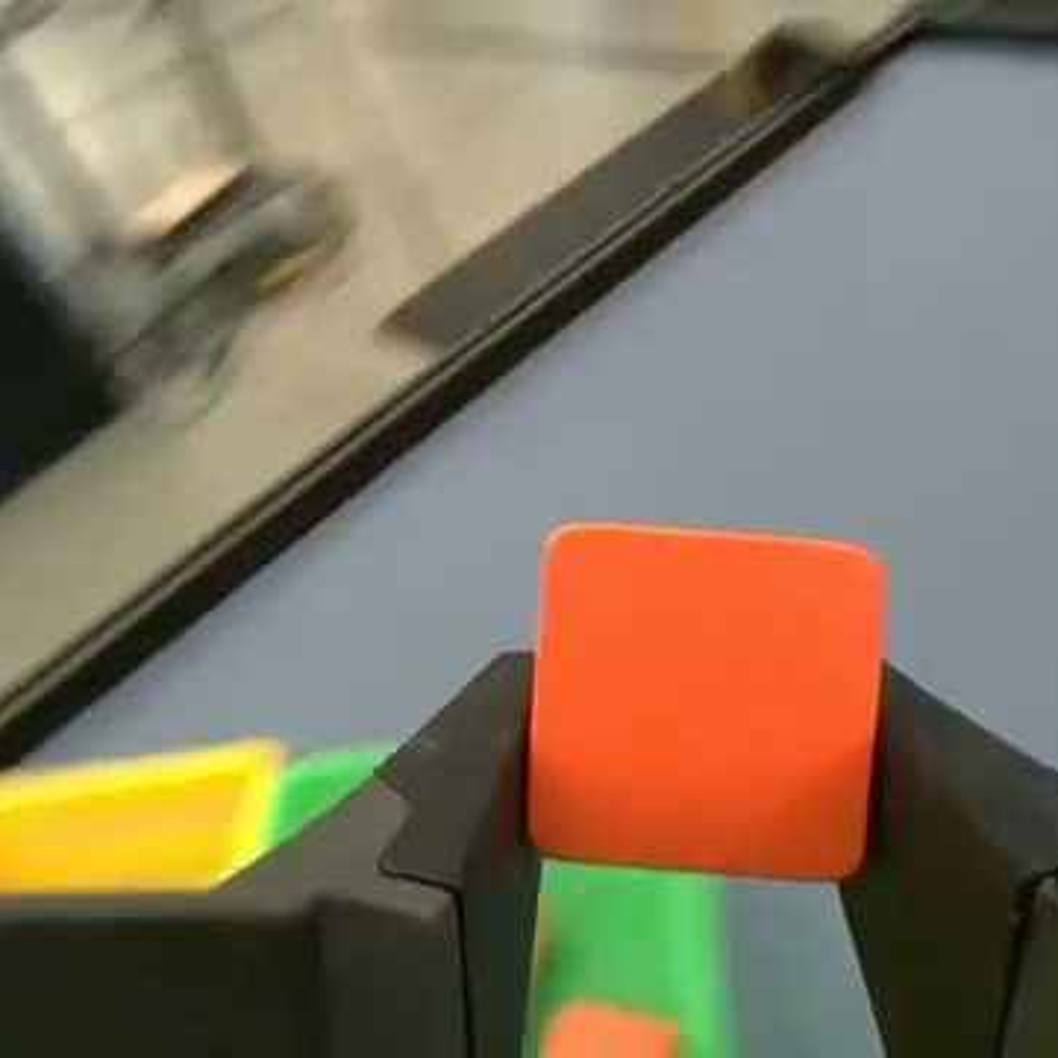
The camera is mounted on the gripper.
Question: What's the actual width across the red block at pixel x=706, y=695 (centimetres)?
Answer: Somewhere near 3.1 centimetres.

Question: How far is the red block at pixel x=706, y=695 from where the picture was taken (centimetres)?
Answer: Its depth is about 8.4 centimetres.

